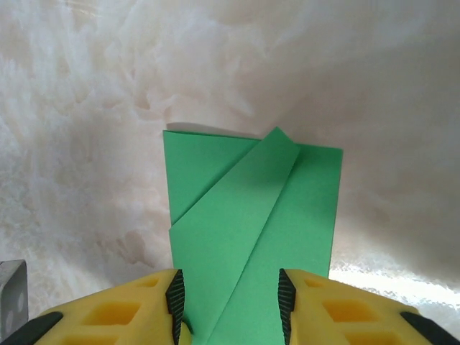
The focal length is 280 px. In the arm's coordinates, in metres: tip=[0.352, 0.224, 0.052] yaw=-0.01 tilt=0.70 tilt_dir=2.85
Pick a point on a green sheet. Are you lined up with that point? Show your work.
Green sheet: pixel (253, 203)
Spot straight below the gripper: (290, 235)
Error right in the image ≈ -0.018 m
Error up in the image ≈ 0.011 m
Image right, in the arm's axes = (cos(yaw), sin(yaw)) = (cos(-0.01), sin(-0.01)) = (1.000, -0.010)
Image up, in the arm's axes = (-sin(yaw), cos(yaw)) = (0.010, 1.000)
Move = error right × image right + error up × image up = -0.018 × (1.000, -0.010) + 0.011 × (0.010, 1.000) = (-0.018, 0.011) m
Target = tip + move = (0.352, 0.224) + (-0.018, 0.011) = (0.334, 0.235) m
Length of the move = √((-0.018)² + 0.011²) = 0.021 m
Lined up (within 0.02 m)? 0.021 ≥ 0.02, so no
